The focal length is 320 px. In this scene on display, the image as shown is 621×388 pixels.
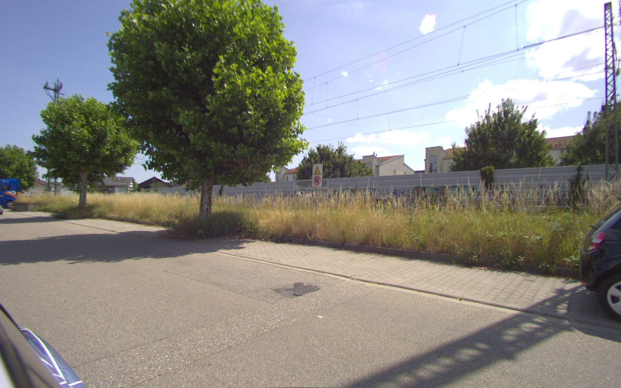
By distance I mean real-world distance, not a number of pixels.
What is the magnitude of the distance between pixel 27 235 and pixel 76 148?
10651mm

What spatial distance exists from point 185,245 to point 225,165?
319 centimetres

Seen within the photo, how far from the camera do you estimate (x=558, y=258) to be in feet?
20.3

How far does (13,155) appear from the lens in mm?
46469

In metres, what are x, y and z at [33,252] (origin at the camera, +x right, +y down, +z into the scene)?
(-7.84, 1.66, 9.30)

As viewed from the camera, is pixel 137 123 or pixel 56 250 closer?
pixel 56 250

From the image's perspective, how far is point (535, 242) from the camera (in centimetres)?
663

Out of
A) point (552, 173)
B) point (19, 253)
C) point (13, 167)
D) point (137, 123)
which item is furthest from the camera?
point (13, 167)

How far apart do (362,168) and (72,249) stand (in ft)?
123

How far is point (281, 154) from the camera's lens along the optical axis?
10.8 meters

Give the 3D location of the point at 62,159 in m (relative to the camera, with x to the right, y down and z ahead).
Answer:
(-16.62, -2.25, 22.08)

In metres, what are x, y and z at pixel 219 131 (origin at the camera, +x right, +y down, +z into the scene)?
(-2.75, -1.92, 10.30)

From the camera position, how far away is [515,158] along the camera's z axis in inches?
918

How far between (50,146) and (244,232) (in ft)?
62.3

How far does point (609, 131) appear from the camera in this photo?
59.6 feet

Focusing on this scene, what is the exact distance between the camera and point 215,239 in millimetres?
11730

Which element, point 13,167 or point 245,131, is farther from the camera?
point 13,167

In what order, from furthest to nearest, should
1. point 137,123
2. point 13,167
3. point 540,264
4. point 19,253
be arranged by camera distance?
point 13,167 → point 137,123 → point 19,253 → point 540,264

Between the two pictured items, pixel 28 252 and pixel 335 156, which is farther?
pixel 335 156

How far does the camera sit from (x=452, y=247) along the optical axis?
744cm

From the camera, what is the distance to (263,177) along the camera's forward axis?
12482 millimetres

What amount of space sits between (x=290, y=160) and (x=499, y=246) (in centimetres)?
697

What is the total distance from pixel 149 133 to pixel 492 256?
1054 centimetres
